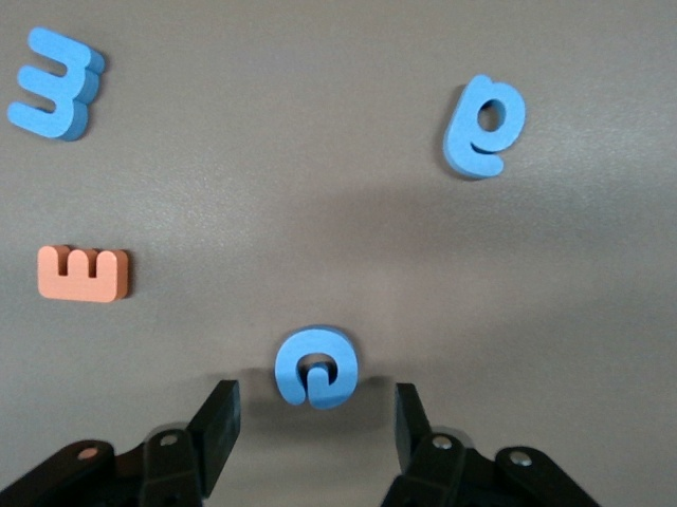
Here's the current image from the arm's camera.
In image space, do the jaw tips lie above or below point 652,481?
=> In the photo, the jaw tips are above point 652,481.
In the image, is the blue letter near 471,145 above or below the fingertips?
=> In the image, the blue letter near 471,145 is above the fingertips.
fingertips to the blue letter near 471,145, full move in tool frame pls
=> Move 5.7 centimetres right, 10.4 centimetres up and 0.7 centimetres back.
